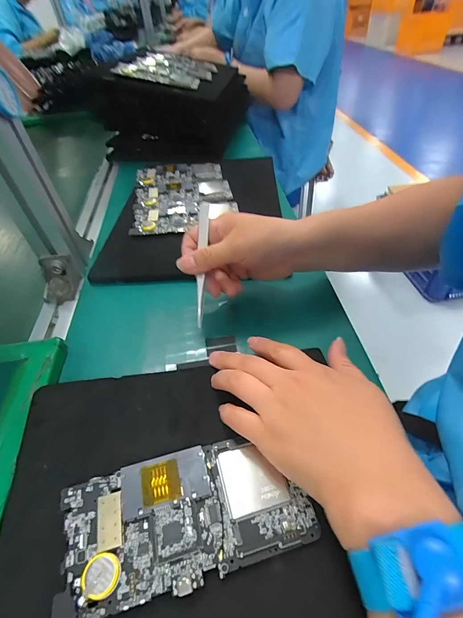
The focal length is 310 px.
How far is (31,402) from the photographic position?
25.0 cm

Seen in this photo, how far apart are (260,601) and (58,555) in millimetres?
126

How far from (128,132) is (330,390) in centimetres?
61.7

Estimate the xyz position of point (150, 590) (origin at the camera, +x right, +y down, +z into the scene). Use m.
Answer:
(-0.046, 0.158, 0.174)

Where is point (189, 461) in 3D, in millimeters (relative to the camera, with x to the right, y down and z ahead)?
(-30, 107, 218)

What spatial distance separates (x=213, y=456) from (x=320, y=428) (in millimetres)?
84

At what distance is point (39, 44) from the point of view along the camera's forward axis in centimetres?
139.0

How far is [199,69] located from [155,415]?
689mm

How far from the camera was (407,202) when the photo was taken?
0.323 meters

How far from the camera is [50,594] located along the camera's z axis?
17.9 cm

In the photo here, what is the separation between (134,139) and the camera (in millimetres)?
607

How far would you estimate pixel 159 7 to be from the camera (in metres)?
2.068

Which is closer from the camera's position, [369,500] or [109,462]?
[369,500]

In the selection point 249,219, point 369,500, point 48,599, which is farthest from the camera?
point 249,219

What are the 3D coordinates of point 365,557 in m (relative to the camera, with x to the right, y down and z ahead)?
(0.061, 0.112, 0.139)

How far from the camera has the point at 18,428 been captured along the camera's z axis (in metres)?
0.238

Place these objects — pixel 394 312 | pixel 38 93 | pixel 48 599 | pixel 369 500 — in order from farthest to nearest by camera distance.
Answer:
1. pixel 394 312
2. pixel 38 93
3. pixel 48 599
4. pixel 369 500

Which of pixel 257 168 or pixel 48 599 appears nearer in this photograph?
pixel 48 599

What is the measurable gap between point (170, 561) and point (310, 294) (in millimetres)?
279

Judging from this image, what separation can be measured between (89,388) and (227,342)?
0.439 ft

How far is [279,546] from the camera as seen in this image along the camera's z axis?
0.188 metres

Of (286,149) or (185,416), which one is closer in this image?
(185,416)

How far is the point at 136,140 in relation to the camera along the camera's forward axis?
60.9 centimetres
